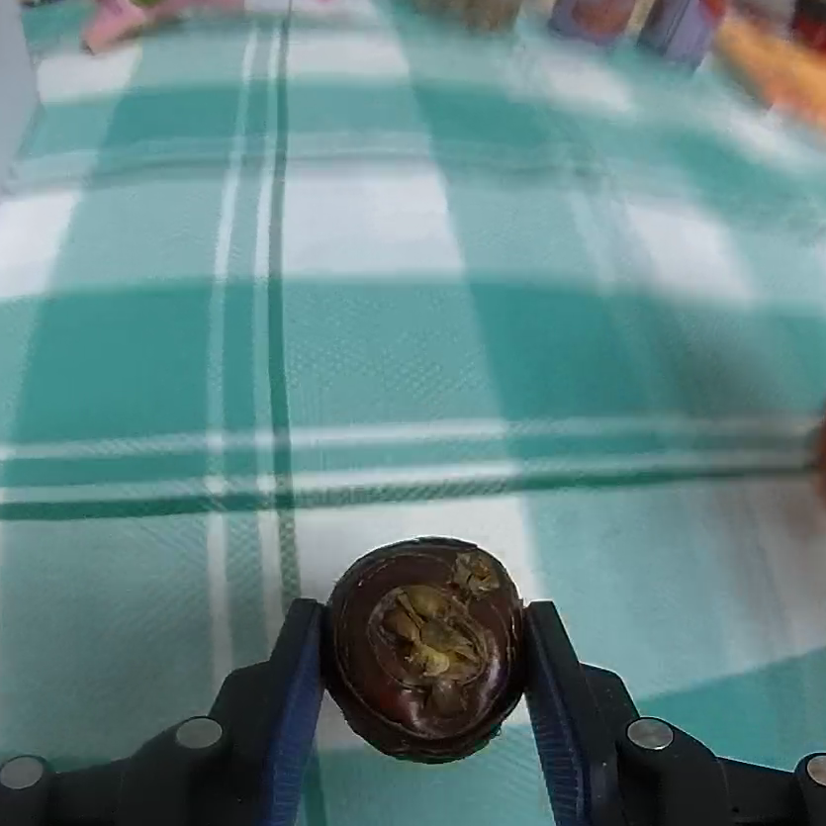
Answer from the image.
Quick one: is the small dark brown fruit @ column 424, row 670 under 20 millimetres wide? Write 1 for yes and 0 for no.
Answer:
0
